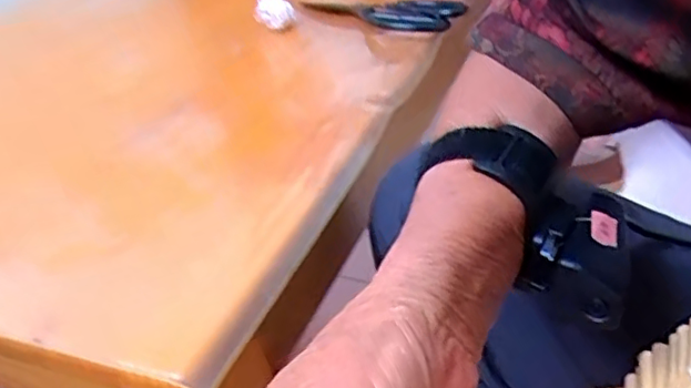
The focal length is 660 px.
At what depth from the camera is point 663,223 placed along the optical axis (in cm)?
42.4

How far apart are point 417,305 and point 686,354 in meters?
0.191

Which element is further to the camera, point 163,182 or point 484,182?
point 163,182

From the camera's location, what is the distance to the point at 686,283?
41.6 cm

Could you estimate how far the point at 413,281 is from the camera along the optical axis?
0.229 m

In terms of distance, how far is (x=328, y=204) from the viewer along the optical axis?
0.414 metres

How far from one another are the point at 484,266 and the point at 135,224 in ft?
0.796

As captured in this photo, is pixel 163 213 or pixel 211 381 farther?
pixel 163 213

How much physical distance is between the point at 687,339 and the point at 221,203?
288mm

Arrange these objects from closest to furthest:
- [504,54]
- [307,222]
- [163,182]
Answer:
[504,54]
[307,222]
[163,182]

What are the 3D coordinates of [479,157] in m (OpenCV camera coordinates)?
(0.057, -0.015, 0.278)

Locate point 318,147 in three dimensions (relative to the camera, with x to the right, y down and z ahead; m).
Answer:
(-0.019, -0.033, 0.471)

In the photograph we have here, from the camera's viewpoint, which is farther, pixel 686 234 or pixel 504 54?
pixel 686 234

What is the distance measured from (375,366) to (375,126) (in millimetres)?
291

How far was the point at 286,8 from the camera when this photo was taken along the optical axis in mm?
635

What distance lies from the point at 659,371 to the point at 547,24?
19.6 centimetres

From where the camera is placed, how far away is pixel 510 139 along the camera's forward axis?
0.932 ft

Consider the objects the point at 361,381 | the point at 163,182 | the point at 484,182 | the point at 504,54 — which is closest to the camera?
the point at 361,381

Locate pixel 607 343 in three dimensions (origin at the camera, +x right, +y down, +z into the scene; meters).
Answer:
(0.171, 0.097, 0.426)

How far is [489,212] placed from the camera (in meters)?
0.260

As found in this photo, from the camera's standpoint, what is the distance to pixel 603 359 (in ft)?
1.402

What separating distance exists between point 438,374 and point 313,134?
290 mm

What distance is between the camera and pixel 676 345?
13.68 inches
